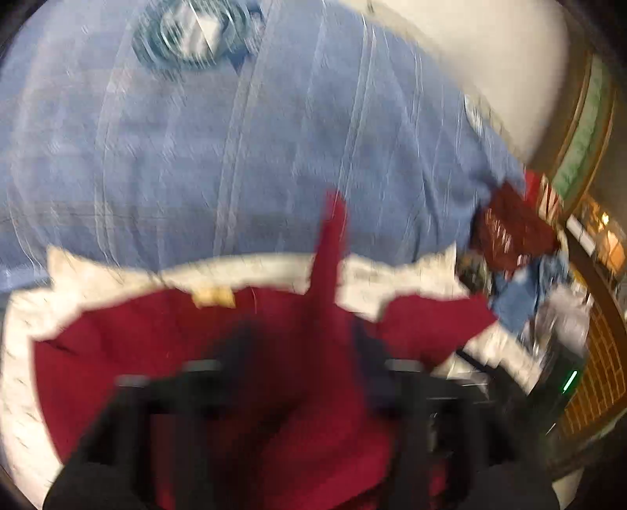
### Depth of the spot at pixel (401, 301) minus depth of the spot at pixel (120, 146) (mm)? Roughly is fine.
156

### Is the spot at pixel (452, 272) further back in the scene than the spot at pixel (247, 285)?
yes

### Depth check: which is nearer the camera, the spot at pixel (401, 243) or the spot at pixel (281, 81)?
spot at pixel (281, 81)

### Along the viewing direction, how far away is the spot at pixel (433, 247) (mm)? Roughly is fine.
438

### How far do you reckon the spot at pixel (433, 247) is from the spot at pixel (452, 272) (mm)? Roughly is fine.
116

